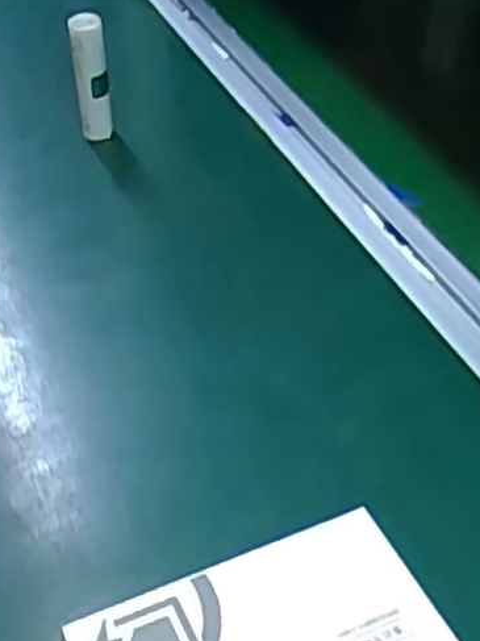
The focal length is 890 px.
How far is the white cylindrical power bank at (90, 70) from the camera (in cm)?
59.7
